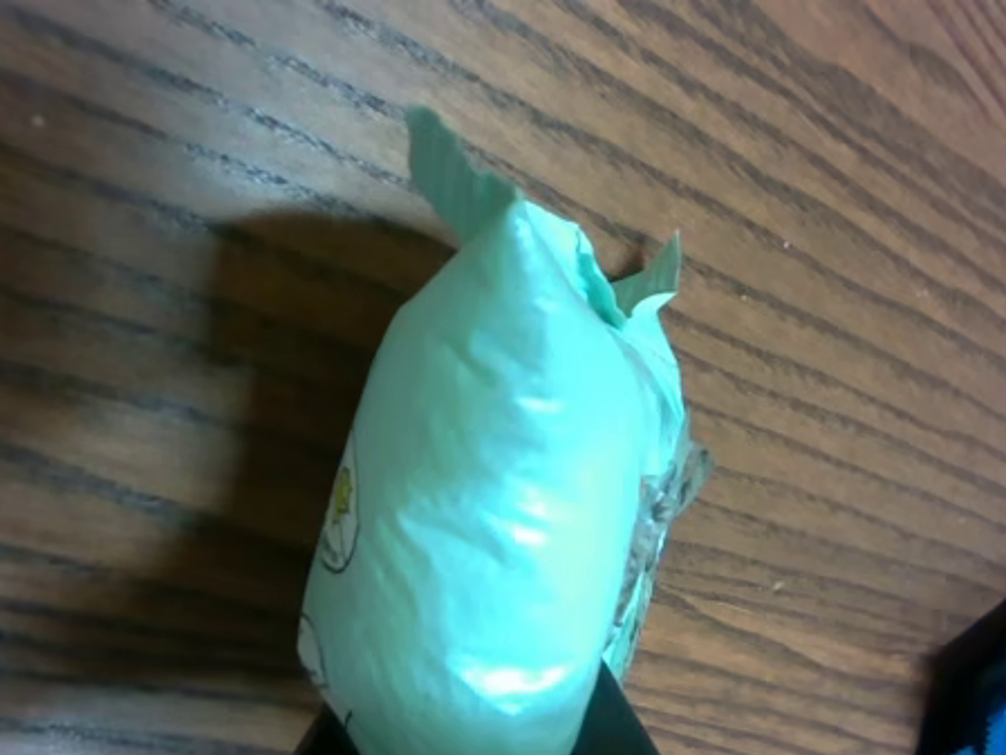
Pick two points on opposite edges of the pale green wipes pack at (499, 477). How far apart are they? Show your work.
Actual size ≈ 2.9 cm
Opposite edges: (347, 444), (645, 509)
Size in pixels = √((645 − 347)² + (509 − 444)²) = 305 px
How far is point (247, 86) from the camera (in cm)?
8.5
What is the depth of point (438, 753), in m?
0.061
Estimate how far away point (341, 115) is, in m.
0.091
